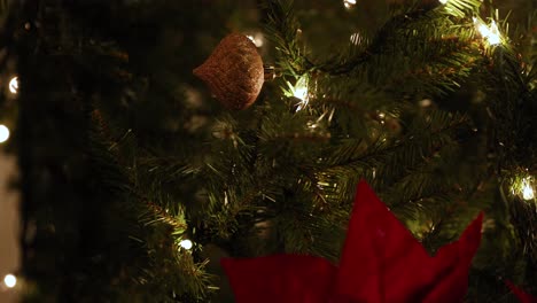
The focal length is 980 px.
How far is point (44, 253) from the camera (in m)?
1.024
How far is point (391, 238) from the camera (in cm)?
65.2
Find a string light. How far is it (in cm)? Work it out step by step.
Location: (301, 92)
Edges: (301, 78), (301, 109)
Size in the image = 109 - 78 = 31 px
Real size ≈ 2.5 cm
Depth = focal length × real size / size in the image = 980 × 2.5 / 31 = 79.0 cm
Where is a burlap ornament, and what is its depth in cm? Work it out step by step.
Location: (233, 71)
Edges: (232, 33), (235, 109)
Size in the image = √((235 - 232)² + (109 - 33)²) = 76 px
Real size ≈ 5.8 cm
Depth = focal length × real size / size in the image = 980 × 5.8 / 76 = 74.8 cm
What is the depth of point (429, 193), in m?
0.819
